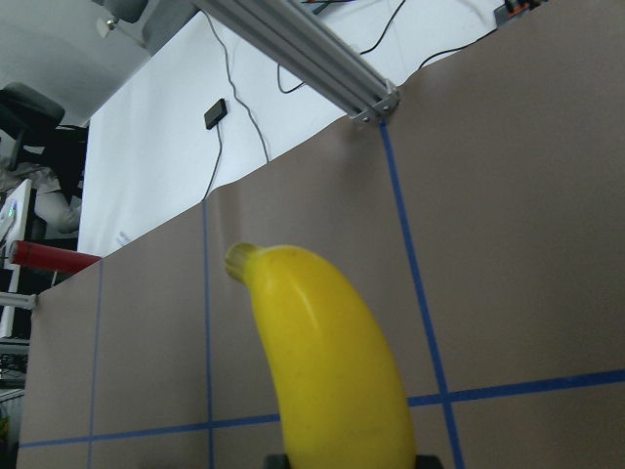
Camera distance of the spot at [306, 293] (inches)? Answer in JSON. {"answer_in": 5.9}
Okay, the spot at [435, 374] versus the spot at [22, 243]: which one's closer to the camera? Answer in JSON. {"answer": "spot at [435, 374]"}
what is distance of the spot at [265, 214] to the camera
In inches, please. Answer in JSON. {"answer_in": 28.8}
